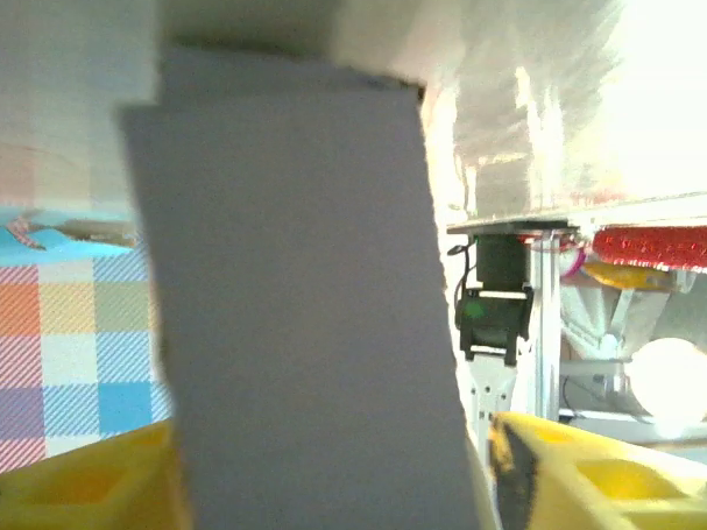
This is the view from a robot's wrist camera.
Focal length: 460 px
1. Of the spot at <113, 466> and the spot at <90, 339>, which one is farther from the camera?
Of the spot at <90, 339> and the spot at <113, 466>, the one sitting further away is the spot at <90, 339>.
2. Of the spot at <694, 226> and the spot at <503, 311>, which one is farther from the camera?
Of the spot at <503, 311> and the spot at <694, 226>, the one sitting further away is the spot at <503, 311>.
3. Of the spot at <11, 231> and the spot at <577, 171>, which one is farther from the camera?
Of the spot at <577, 171> and the spot at <11, 231>, the one sitting further away is the spot at <11, 231>.
4. Straight-line distance, the spot at <11, 231> to the spot at <594, 193>?
As the crow flies, the spot at <11, 231> to the spot at <594, 193> is 420 mm.
5. What's the 3D distance the spot at <90, 339> to the spot at <577, 171>?
In the real scene, the spot at <90, 339> and the spot at <577, 171> are separated by 824 mm, point to point.
